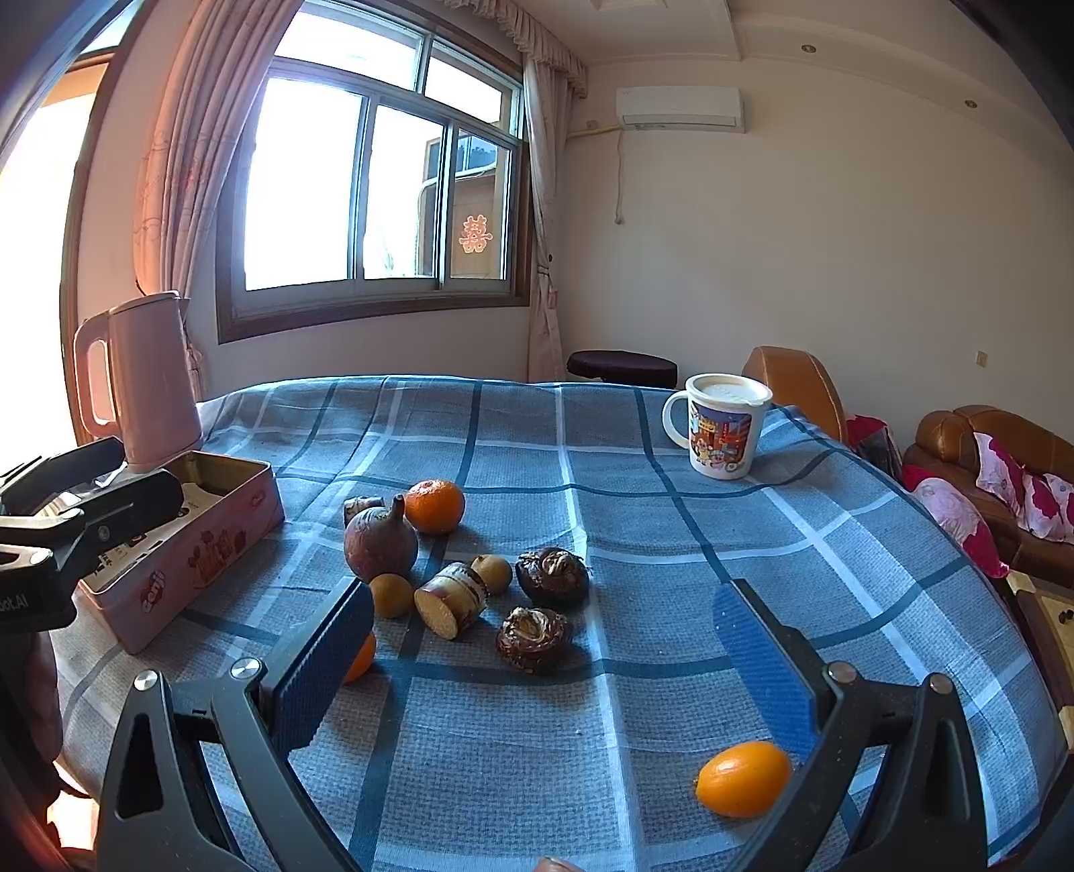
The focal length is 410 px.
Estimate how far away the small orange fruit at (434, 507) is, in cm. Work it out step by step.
True span ≈ 4.3 cm
Edge pixels: (434, 479), (434, 534)
Apparent span = 534 - 479 = 55 px
Depth = focal length · true span / apparent span = 410 · 4.3 / 55 = 32.1 cm
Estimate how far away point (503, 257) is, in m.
2.218
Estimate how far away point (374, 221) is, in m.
1.429
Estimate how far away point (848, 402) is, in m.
1.935
